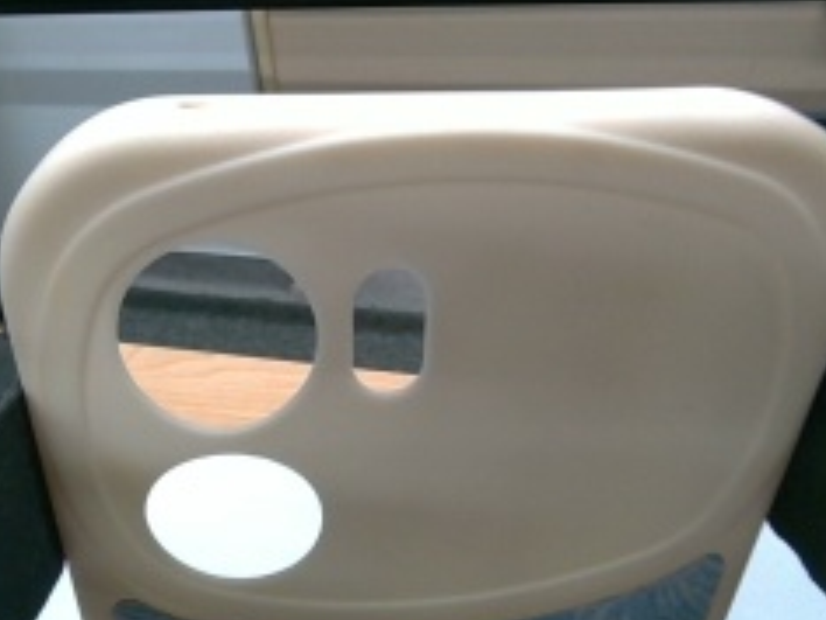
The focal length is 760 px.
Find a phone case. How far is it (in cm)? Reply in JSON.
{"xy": [449, 387], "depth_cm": 7.2}
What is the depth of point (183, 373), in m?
0.521
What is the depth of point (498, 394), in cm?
7.2
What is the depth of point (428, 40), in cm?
132.7
